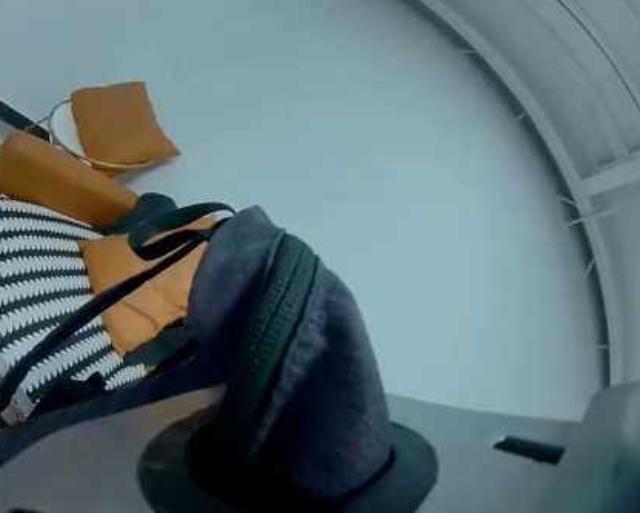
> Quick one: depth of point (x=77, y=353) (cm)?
35.6 cm.
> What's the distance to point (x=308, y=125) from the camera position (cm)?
105.2 cm.
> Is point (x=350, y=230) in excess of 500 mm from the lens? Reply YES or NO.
YES.
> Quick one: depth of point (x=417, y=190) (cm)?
109.6 cm.
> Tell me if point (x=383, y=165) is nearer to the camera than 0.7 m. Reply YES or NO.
NO.
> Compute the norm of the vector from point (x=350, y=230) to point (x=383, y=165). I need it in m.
0.366 m.
